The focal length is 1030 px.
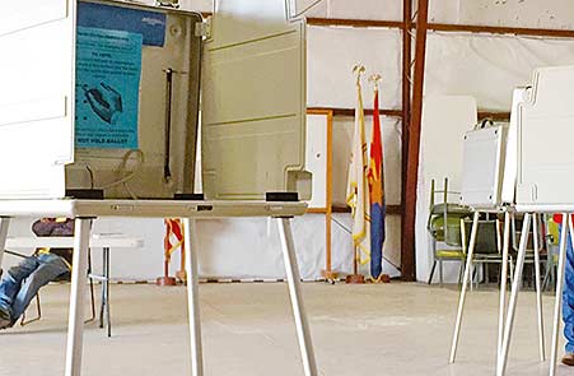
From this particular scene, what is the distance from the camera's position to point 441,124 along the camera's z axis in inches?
436

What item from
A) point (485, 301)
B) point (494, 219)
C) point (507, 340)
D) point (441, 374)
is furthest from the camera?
point (494, 219)

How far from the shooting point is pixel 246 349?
5.88m

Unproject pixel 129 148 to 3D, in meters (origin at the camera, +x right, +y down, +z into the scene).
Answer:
(-0.34, -0.08, 2.21)

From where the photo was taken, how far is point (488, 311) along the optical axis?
8.06 m

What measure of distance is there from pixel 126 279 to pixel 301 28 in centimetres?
865

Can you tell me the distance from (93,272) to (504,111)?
4832 mm

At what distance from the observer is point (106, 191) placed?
2.21 m

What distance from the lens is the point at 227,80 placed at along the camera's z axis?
237 cm

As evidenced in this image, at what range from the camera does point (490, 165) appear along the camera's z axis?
16.1 feet

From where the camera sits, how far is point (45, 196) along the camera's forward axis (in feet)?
6.73

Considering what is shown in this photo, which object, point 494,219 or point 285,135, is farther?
point 494,219

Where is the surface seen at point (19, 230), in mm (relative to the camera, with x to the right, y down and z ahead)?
(-2691, 423, 10464)

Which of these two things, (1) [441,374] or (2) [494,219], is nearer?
(1) [441,374]

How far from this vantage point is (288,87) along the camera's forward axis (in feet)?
7.47

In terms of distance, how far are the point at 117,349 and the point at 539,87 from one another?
3.35m

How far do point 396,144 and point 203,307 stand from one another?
3.94 metres

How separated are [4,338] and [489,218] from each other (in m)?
5.76

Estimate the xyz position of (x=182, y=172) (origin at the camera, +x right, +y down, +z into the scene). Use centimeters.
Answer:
(-24, -4, 238)

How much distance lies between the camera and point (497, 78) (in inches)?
450

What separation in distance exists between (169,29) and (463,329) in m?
4.96

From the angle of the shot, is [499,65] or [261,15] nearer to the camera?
[261,15]

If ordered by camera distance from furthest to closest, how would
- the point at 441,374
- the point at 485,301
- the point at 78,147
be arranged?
the point at 485,301 > the point at 441,374 > the point at 78,147
